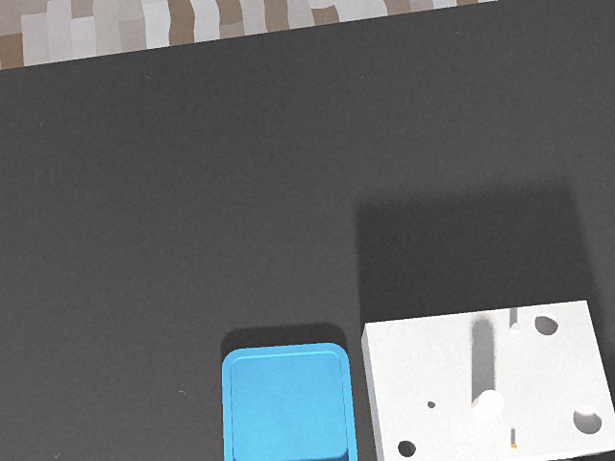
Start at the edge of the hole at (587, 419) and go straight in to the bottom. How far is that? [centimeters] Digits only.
0.8

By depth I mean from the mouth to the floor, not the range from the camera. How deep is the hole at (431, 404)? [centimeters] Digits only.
0.4

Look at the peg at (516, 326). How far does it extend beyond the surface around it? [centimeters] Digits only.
1.1

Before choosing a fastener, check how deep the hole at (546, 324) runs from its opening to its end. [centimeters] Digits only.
1.4

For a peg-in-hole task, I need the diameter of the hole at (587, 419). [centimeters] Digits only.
2.4

